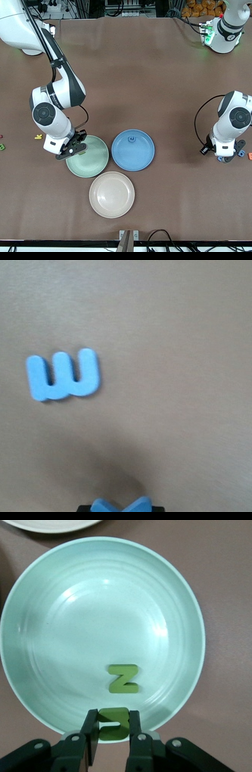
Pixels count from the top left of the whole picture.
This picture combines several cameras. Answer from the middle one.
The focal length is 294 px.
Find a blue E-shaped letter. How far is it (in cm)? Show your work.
Position in the image: (63, 375)
Opposite edges: (28, 380), (99, 370)
Size in pixels = √((99 − 28)² + (380 − 370)²) = 72 px
True size ≈ 3.8 cm
Depth = focal length × true size / size in pixels = 294 × 3.8 / 72 = 15.5 cm
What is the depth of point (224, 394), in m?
0.165
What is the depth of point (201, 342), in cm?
16.1
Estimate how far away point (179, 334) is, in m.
0.160
